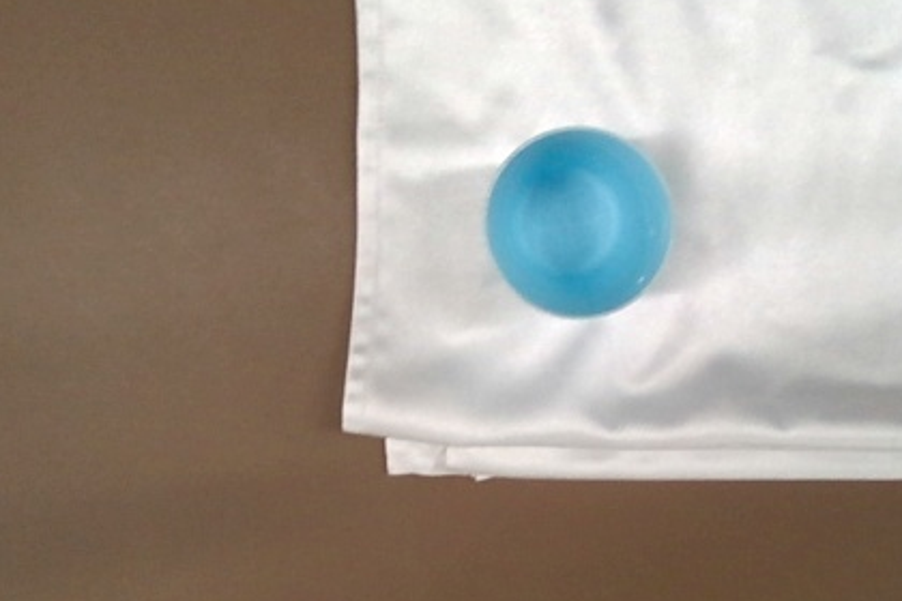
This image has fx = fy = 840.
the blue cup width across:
0.07 m
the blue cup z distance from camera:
0.33 m
